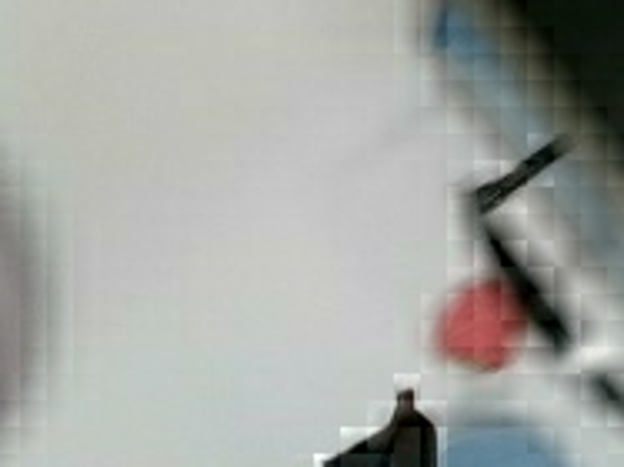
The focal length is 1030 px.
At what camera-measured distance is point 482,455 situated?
58.2 centimetres

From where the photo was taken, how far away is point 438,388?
592mm

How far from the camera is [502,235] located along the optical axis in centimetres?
58.9

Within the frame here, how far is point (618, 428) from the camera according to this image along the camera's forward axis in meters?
0.575

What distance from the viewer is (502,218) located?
589 mm

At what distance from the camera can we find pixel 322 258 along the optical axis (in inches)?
23.72

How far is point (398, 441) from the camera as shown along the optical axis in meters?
0.139

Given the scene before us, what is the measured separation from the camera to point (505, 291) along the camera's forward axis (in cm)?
58.7

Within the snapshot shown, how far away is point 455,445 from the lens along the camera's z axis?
58.5 centimetres
